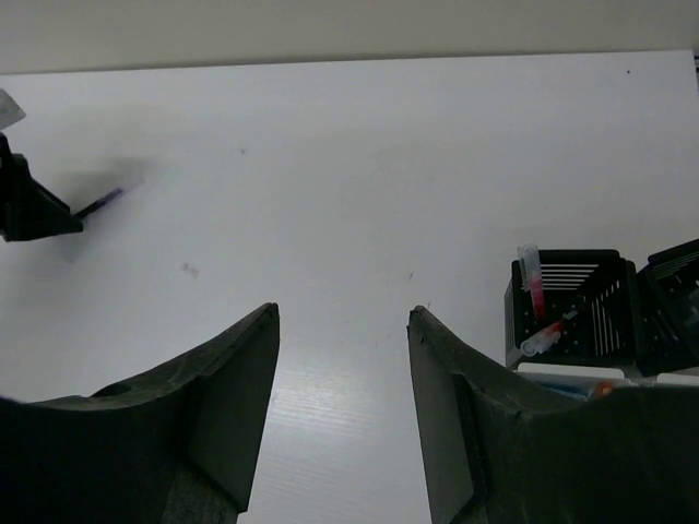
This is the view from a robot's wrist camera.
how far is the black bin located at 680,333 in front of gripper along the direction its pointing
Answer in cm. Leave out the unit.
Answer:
6.8
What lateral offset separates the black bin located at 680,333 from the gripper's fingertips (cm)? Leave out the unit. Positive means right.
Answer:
+22.5
